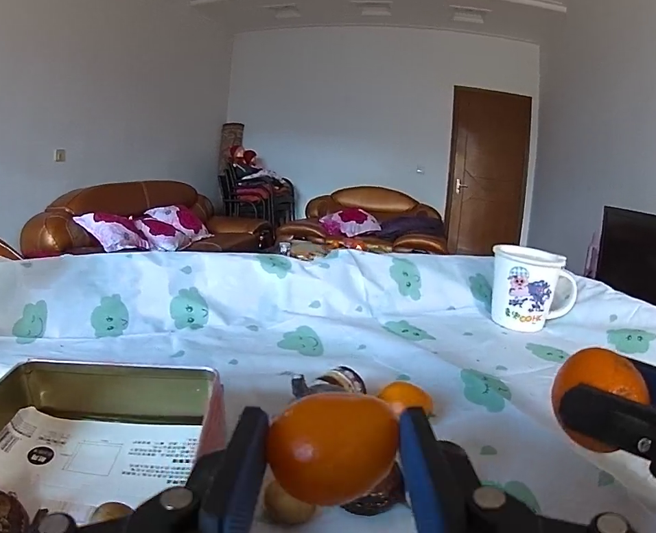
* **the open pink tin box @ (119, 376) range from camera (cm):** 24.2
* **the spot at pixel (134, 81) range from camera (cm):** 312.0
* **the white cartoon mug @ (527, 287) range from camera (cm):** 47.4
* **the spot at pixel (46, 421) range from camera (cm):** 22.9
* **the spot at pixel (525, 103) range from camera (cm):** 404.1
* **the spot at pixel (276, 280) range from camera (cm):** 49.9
